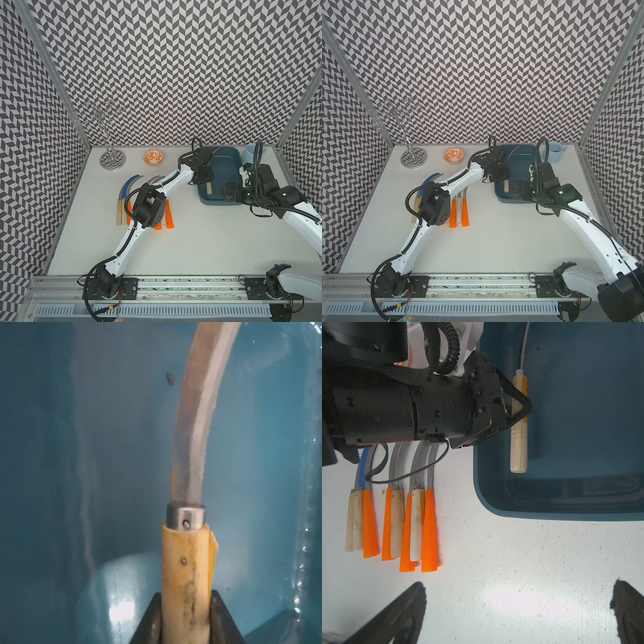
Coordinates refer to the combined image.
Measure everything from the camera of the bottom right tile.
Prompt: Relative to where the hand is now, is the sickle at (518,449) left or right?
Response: right

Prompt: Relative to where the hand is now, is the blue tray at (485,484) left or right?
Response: left

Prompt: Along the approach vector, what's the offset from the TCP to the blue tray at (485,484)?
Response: 18.4 cm

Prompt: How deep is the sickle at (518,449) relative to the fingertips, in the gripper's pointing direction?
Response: 19.3 cm

